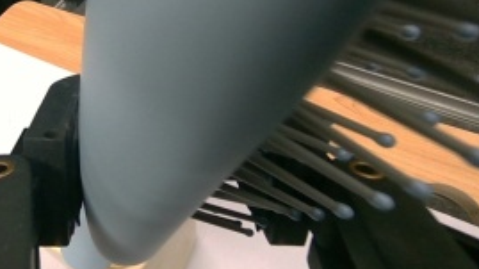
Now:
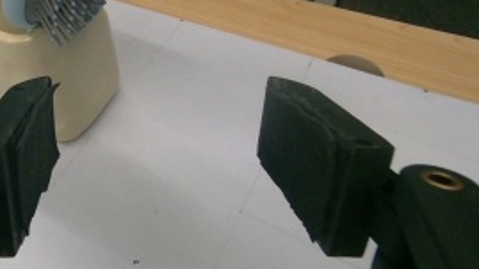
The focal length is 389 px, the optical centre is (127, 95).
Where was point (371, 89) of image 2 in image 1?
out of view
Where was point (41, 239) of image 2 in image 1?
out of view
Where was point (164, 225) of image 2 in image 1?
out of view
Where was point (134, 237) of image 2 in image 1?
out of view
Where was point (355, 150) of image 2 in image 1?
on the gripper
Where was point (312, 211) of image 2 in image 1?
on the gripper
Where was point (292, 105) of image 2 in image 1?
on the gripper
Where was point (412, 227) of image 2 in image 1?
on the gripper
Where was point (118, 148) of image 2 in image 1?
out of view
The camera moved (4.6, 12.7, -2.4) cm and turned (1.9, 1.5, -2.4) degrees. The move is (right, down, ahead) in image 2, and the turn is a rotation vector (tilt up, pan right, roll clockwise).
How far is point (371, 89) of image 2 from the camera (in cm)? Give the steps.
Match in image 1: out of view, so can't triangulate
Estimated depth ≈ 28.8 cm
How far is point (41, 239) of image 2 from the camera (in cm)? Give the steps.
Match in image 1: out of view, so can't triangulate
Estimated depth ≈ 24.8 cm
